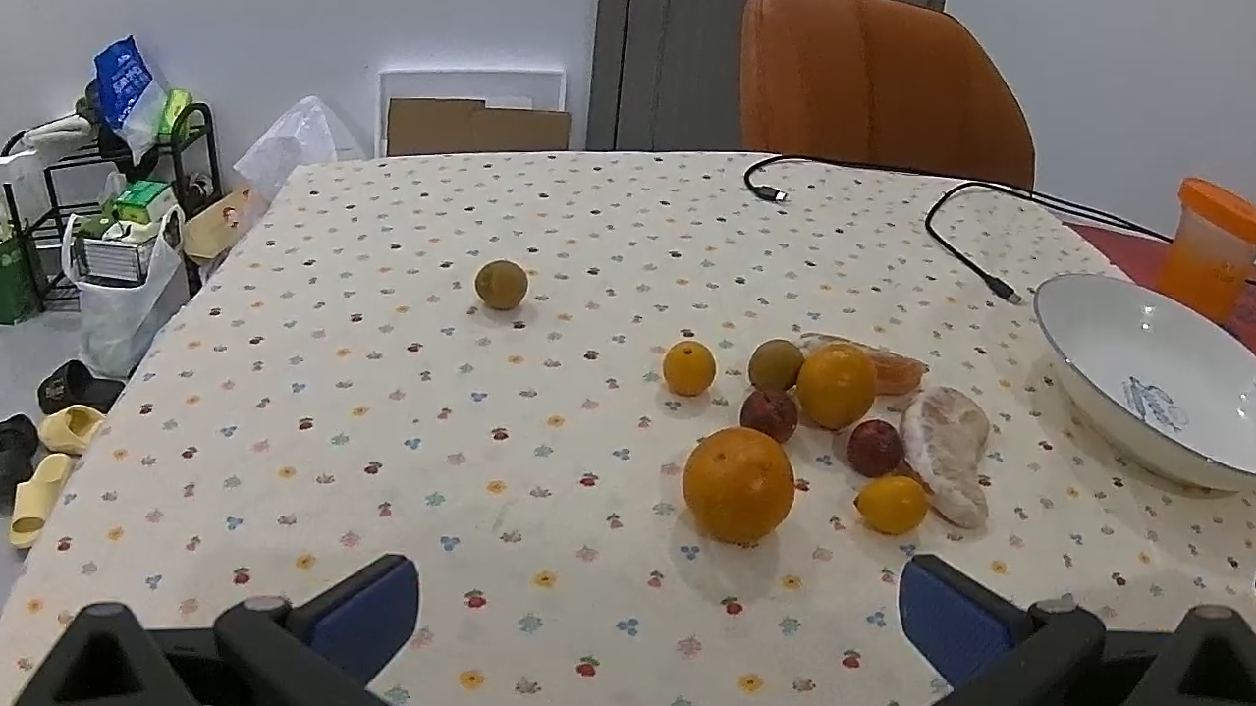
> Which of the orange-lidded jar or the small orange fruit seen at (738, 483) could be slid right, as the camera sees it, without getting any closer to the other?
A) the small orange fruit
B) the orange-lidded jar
B) the orange-lidded jar
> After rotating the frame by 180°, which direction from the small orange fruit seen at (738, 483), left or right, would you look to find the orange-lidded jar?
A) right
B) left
B) left
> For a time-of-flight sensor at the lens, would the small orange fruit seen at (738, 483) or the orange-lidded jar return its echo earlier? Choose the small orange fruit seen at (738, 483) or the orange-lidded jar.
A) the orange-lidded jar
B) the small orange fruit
B) the small orange fruit
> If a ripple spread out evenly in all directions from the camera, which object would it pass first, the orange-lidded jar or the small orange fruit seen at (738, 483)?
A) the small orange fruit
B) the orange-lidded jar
A) the small orange fruit
